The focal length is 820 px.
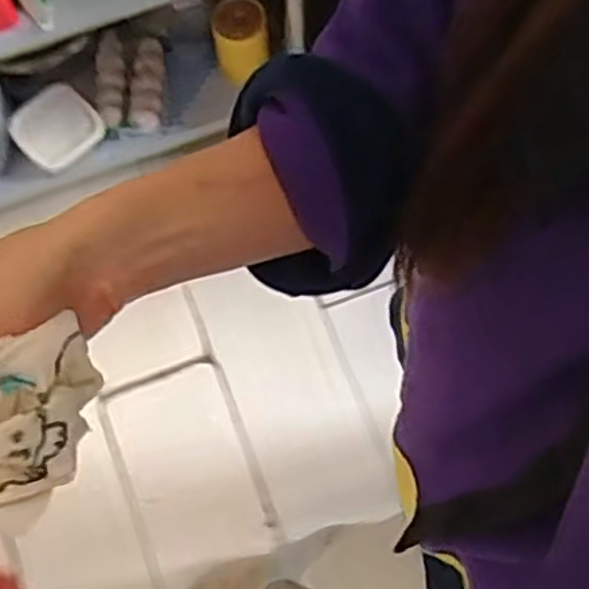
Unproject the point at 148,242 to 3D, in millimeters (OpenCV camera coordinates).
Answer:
(-57, -20, 319)

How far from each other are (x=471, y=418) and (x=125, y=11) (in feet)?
2.676

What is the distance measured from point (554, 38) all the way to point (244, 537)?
111.5cm

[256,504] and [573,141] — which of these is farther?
[256,504]

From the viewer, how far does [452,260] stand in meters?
0.340

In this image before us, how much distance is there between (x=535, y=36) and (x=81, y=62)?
118.6 centimetres

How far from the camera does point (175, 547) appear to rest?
1.269 m

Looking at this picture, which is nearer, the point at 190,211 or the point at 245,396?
the point at 190,211

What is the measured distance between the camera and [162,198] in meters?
0.323

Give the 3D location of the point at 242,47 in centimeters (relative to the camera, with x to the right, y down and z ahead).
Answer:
(-8.0, -37.8, 125.4)

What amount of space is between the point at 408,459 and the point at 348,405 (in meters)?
0.758

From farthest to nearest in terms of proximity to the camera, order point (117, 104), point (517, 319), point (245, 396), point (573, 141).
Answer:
point (117, 104) > point (245, 396) > point (517, 319) > point (573, 141)

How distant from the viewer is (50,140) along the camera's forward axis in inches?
50.33

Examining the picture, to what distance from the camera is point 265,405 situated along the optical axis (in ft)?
4.067

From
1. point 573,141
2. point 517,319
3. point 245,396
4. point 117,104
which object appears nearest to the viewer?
point 573,141

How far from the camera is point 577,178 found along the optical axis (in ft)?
0.890

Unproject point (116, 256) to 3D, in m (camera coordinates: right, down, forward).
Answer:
(-0.068, -0.015, 0.310)

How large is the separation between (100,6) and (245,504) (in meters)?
0.760

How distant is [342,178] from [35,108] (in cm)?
107.5

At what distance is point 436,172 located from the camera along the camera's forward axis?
0.320 metres

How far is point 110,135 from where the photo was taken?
131.4 centimetres

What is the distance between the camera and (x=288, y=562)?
1111mm
